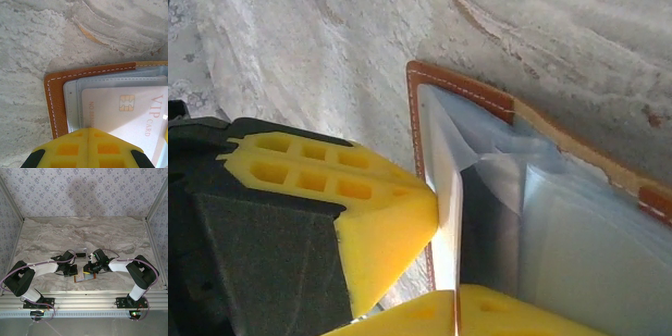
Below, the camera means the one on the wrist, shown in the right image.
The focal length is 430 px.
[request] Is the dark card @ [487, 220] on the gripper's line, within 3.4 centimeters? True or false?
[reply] true
